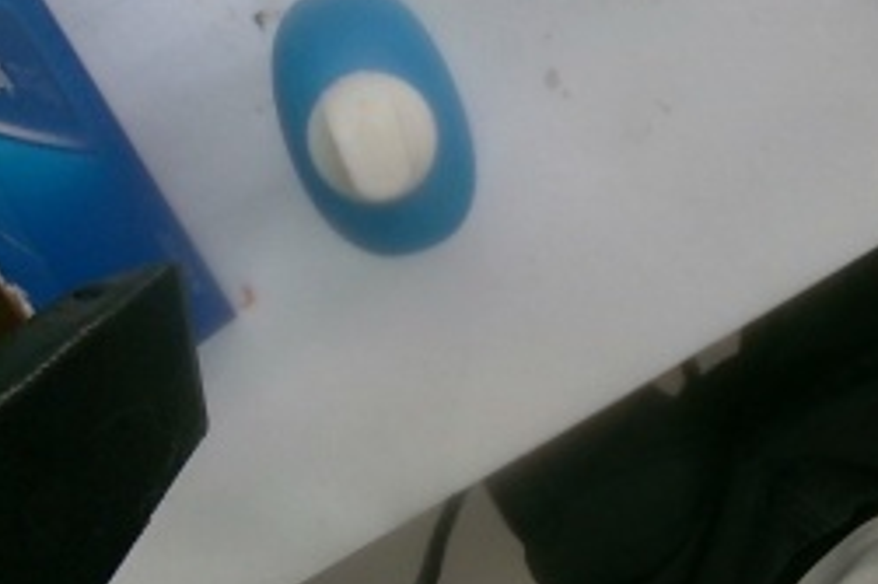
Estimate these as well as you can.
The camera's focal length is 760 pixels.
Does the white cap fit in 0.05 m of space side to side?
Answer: yes
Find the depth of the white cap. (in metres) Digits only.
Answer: 0.185
